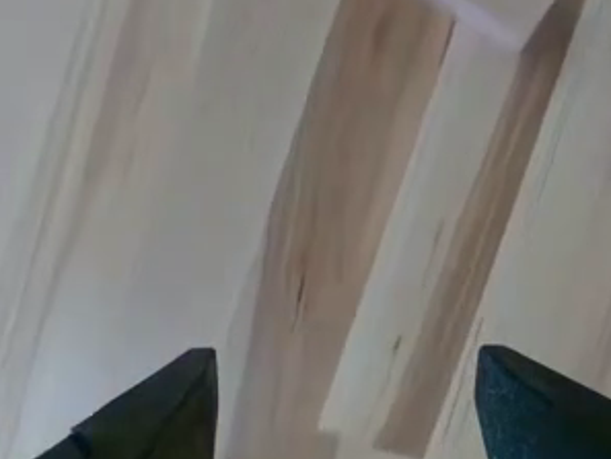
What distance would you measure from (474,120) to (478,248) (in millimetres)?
49

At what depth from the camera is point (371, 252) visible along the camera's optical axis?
10.08 inches

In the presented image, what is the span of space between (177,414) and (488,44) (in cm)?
21.9

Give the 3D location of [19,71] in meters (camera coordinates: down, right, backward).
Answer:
(-0.058, -0.106, -0.247)

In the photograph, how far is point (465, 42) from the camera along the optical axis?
258mm

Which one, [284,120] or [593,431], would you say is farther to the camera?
[284,120]

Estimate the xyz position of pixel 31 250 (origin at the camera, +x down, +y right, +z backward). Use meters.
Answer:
(0.008, -0.103, -0.248)

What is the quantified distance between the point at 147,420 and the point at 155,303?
179 millimetres

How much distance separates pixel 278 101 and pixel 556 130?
10.7 centimetres

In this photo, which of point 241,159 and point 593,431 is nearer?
point 593,431

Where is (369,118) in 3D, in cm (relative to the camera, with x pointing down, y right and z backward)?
(-4.2, 2.4, -25.6)

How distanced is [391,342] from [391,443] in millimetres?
40

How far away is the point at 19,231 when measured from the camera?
0.25m

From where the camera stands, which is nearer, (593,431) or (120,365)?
(593,431)

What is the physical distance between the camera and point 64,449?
69 mm

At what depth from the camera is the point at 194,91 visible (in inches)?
9.89

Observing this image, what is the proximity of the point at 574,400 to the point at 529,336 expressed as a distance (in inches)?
7.30

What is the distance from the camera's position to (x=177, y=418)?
0.257 feet

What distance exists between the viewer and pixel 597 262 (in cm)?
26.2

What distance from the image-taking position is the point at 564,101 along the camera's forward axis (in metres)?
0.26

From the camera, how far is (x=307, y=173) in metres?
0.25
